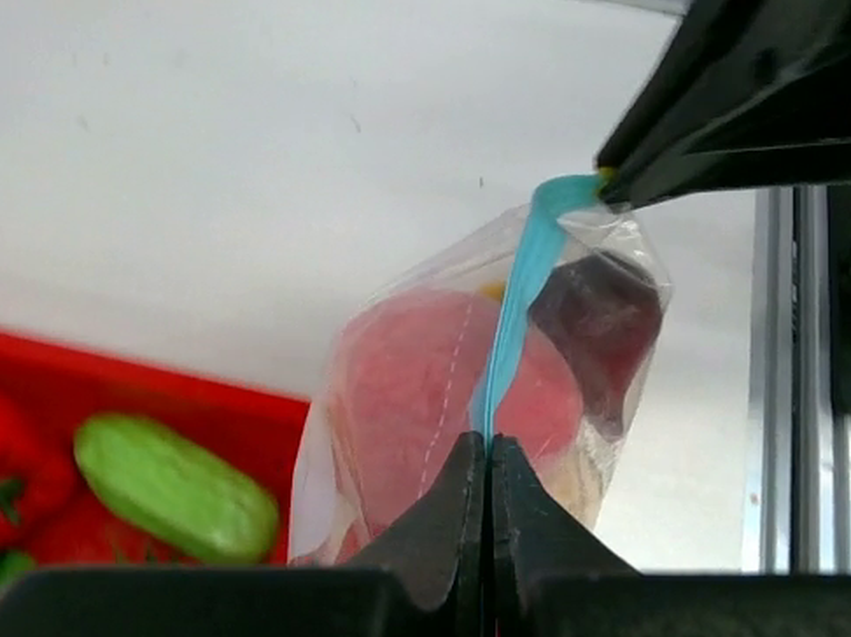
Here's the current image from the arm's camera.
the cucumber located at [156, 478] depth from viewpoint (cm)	33
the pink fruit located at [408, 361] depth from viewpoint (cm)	18
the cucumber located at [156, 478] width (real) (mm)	47
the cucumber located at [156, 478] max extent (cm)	12
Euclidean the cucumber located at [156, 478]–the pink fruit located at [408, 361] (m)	0.22
